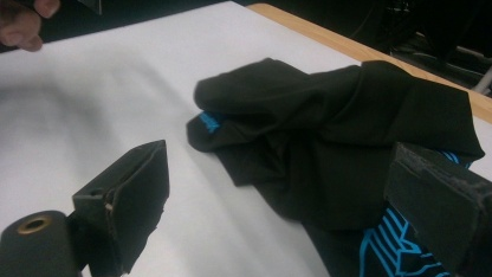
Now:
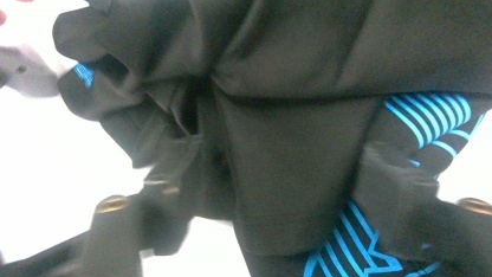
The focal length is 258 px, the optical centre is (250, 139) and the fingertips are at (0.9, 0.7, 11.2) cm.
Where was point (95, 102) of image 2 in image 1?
[216, 139]
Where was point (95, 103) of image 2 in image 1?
[216, 140]
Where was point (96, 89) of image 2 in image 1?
[221, 131]
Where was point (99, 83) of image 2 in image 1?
[227, 127]
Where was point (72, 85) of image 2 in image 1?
[197, 127]
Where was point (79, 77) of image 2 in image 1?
[202, 122]
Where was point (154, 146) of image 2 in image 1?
[252, 171]
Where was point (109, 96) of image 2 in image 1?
[232, 136]
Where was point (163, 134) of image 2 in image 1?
[259, 164]
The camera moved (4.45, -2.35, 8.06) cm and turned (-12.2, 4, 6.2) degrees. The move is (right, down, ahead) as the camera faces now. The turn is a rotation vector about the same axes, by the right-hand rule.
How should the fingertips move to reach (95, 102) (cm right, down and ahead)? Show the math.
In image 1: (216, 139)
Lens distortion: small
Corrected for the turn = (216, 139) rotated by (12.2, -4, -6.2) degrees = (194, 88)
Shift in x = 194 − 95 = 99 px
Pixels from centre = 194 − 250 = -56 px
Depth = (focal length × move right − pixels from centre × move ahead) / shift = (258 × 4.45 − (-56) × 8.06) / 99 = (1148.1 − (-451.36)) / 99 = 1599.46 / 99 = 16.2 cm
Right of the camera = (x − centre x) × depth / focal length = (95 − 250) × 16.2 / 258 = -9.7 cm
Down from the camera = (y − centre y) × depth / focal length = (102 − 139) × 16.2 / 258 = -2.3 cm
From the fingertips = (right, down, depth) − fingertips = (-9.7, -2.3, 16.2) − (0.9, 0.7, 11.2) = (-10.6, -3.0, 5.0) cm
Between the fingers? no
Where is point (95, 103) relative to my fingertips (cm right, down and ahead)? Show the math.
In image 1: (216, 140)
Lens distortion: small
Corrected for the turn = (216, 140) rotated by (12.2, -4, -6.2) degrees = (194, 89)
Shift in x = 194 − 95 = 99 px
Pixels from centre = 194 − 250 = -56 px
Depth = (focal length × move right − pixels from centre × move ahead) / shift = (258 × 4.45 − (-56) × 8.06) / 99 = (1148.1 − (-451.36)) / 99 = 1599.46 / 99 = 16.2 cm
Right of the camera = (x − centre x) × depth / focal length = (95 − 250) × 16.2 / 258 = -9.7 cm
Down from the camera = (y − centre y) × depth / focal length = (103 − 139) × 16.2 / 258 = -2.3 cm
From the fingertips = (right, down, depth) − fingertips = (-9.7, -2.3, 16.2) − (0.9, 0.7, 11.2) = (-10.6, -3.0, 5.0) cm
Between the fingers? no
